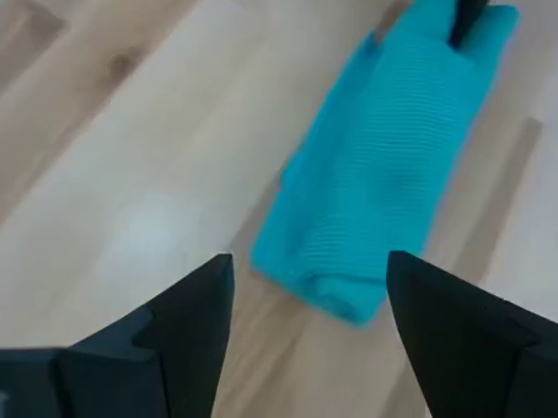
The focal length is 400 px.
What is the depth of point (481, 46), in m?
0.192
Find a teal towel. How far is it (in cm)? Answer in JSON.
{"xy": [368, 172], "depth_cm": 17.0}
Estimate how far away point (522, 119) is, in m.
0.208
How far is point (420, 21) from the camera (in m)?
0.184
